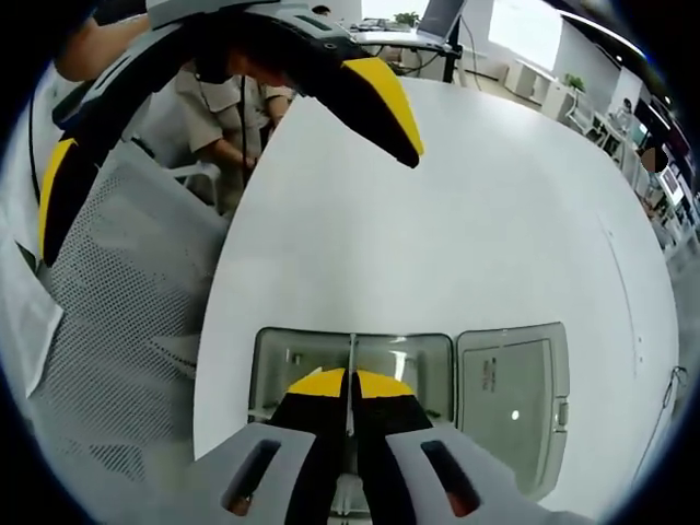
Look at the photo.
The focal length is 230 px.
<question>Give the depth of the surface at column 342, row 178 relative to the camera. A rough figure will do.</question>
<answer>Approx. 244 mm</answer>
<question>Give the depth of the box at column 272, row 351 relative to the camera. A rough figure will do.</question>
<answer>Approx. 128 mm</answer>
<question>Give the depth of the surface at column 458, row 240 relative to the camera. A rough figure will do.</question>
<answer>Approx. 202 mm</answer>
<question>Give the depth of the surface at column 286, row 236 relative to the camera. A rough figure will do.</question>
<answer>Approx. 211 mm</answer>
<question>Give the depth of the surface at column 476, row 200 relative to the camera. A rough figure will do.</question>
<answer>Approx. 225 mm</answer>
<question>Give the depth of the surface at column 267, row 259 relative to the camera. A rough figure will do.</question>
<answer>Approx. 200 mm</answer>
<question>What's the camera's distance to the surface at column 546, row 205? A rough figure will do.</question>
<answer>Approx. 226 mm</answer>
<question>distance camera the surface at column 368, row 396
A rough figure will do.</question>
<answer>Approx. 80 mm</answer>
